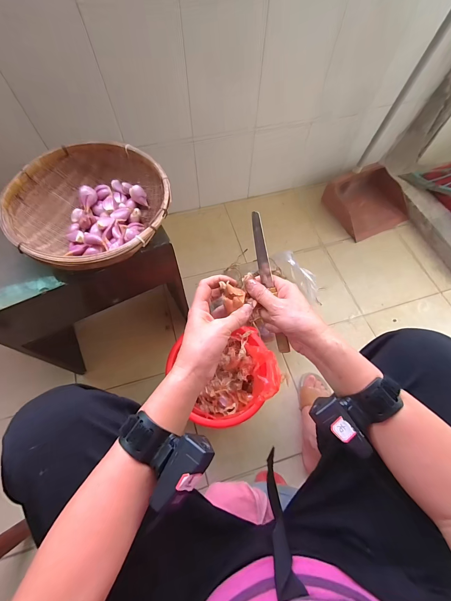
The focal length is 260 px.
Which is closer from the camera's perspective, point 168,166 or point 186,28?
point 186,28

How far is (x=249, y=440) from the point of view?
2.317 feet

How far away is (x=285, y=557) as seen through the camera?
0.982 ft

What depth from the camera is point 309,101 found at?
2.610 ft

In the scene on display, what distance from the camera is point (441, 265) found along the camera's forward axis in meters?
0.94

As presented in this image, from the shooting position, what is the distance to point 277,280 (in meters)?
0.35

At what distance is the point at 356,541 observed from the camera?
329 millimetres

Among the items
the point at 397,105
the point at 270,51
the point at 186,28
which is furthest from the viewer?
the point at 397,105

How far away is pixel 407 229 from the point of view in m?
0.99

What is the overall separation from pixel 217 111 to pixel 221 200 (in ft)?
1.05

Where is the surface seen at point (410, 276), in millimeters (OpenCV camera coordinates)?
(637, -84, 903)

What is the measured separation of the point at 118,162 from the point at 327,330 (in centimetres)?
47.8

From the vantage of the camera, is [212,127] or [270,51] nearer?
[270,51]

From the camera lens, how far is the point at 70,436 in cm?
28.9

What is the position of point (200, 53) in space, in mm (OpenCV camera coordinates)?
(-61, -599, 636)

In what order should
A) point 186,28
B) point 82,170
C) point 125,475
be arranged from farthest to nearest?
1. point 186,28
2. point 82,170
3. point 125,475

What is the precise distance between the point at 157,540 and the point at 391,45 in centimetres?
131.9

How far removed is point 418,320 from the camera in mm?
859

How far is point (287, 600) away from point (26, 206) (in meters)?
0.64

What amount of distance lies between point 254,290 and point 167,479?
23.1 centimetres

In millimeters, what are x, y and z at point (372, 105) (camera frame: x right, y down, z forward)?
(495, -655, 883)

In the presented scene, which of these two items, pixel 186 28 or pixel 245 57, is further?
pixel 245 57

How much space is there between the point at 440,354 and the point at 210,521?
398 millimetres
